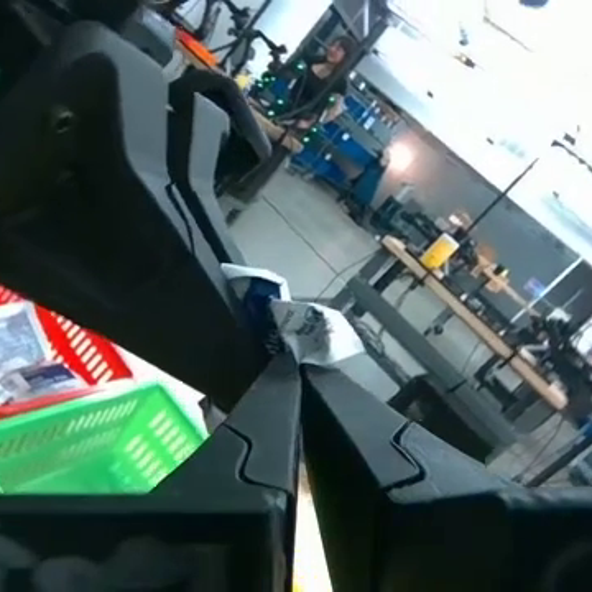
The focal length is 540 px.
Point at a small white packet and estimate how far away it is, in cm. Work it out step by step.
Position in the image: (318, 334)
Edge pixels: (287, 343), (340, 313)
Span in pixels = √((340 − 287)² + (343 − 313)²) = 61 px
Real span ≈ 1.2 cm
Depth = focal length × real span ÷ span in pixels = 540 × 1.2 ÷ 61 = 10.6 cm
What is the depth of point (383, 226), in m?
4.917
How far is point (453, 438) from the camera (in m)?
2.539
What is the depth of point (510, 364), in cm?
269.7
